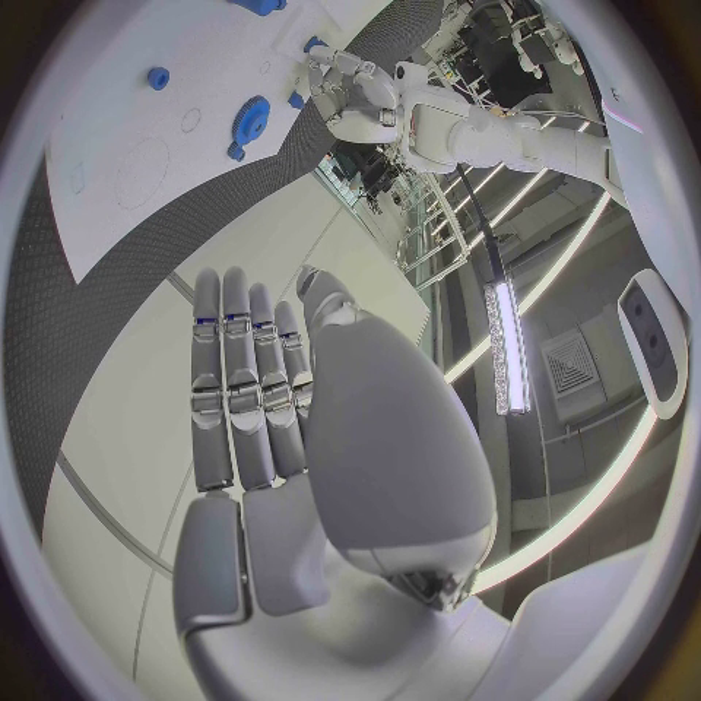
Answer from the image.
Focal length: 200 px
The range from the camera to point column 186, row 481 is 83cm.
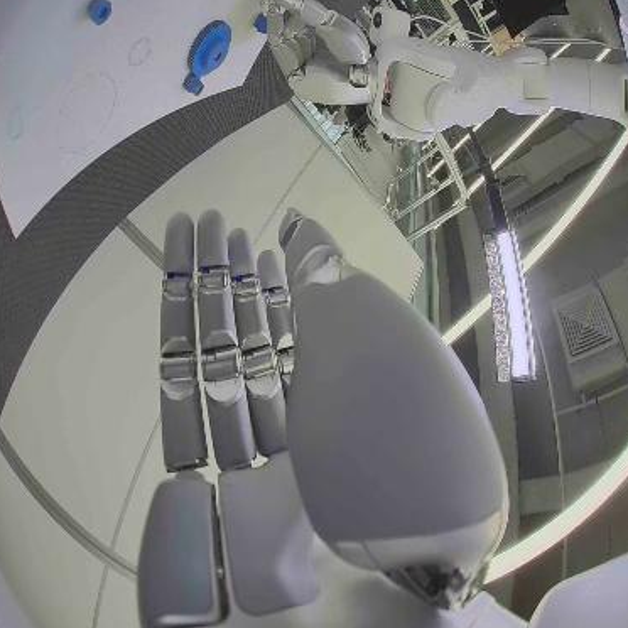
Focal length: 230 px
The range from the camera to point column 289, row 162 is 120cm.
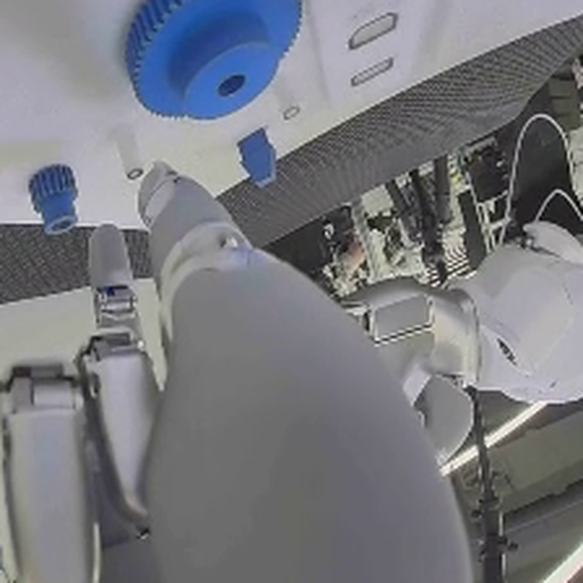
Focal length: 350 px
The range from the camera to point column 97, row 19 is 8cm.
